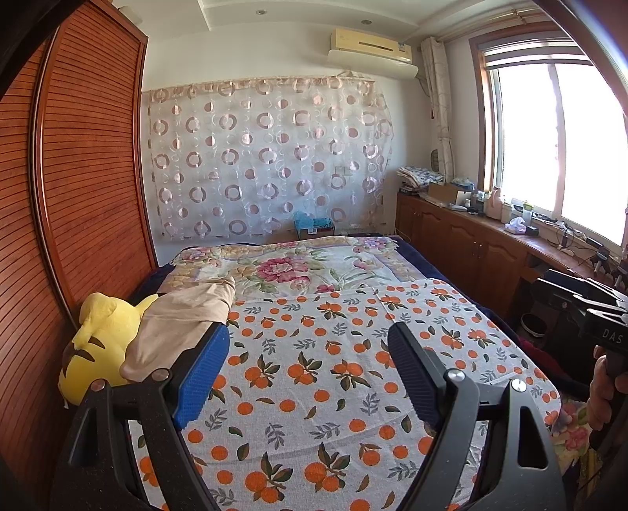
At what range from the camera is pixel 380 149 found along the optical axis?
1.994 meters

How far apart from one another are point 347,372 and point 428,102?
2.655 m

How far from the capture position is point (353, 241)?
4.988 ft

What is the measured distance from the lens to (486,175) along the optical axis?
4.857 feet

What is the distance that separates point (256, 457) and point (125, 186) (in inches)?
46.67

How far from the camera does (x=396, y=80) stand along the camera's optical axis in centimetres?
173.8

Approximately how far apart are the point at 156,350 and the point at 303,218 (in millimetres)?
1898

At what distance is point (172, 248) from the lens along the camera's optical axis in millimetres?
2019

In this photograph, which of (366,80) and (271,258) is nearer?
(271,258)

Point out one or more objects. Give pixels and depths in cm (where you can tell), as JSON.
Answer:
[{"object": "beige garment", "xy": [184, 318], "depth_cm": 35.6}, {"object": "low wooden cabinet", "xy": [470, 243], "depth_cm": 136.5}, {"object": "curtain", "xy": [267, 157], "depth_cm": 189.2}, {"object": "wooden slatted wardrobe", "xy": [86, 176]}, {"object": "floral blanket", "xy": [298, 271], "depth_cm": 114.2}, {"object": "yellow plush toy", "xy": [104, 338]}]

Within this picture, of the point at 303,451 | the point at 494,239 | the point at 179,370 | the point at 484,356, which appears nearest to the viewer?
the point at 179,370

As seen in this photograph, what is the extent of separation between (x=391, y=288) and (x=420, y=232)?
1.626 meters

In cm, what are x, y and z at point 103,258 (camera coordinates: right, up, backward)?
(-80.1, 2.1, -69.9)

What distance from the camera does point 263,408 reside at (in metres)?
0.266

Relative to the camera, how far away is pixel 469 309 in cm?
43.6

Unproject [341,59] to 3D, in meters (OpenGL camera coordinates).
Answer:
(0.289, 1.766, -1.529)

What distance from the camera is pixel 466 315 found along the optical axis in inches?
16.49

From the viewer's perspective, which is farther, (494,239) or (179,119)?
(179,119)
